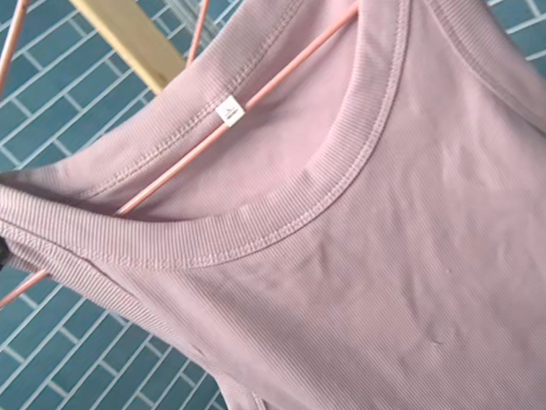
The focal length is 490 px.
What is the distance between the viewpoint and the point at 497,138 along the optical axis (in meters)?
0.233

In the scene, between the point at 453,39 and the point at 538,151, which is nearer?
the point at 453,39

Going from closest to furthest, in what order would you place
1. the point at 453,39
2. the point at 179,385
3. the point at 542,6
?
the point at 453,39 < the point at 542,6 < the point at 179,385

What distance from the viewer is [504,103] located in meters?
0.229

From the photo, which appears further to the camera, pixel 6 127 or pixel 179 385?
pixel 179 385

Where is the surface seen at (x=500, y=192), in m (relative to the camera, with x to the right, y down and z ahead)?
(0.121, -0.006, 0.249)

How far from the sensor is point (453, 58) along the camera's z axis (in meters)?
0.220

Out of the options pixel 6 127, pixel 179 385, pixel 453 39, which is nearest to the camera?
pixel 453 39

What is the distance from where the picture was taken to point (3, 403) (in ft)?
2.524

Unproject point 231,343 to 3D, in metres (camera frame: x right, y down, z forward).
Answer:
(-0.022, 0.072, 0.278)

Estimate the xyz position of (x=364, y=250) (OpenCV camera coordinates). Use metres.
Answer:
(0.052, 0.023, 0.266)

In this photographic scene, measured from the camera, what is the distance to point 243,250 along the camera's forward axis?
0.854ft

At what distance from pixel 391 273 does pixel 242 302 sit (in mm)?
84

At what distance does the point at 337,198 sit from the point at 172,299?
10.3cm

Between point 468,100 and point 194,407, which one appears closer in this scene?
point 468,100

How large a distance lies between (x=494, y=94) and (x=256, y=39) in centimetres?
11.8

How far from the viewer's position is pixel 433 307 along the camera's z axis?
0.281m

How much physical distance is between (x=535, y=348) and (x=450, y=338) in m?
0.053

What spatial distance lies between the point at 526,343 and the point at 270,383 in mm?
154

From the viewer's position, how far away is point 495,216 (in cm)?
25.7

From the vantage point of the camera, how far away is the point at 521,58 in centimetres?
22.0

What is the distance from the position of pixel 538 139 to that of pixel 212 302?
0.187 meters

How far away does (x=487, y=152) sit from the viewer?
23.8 cm
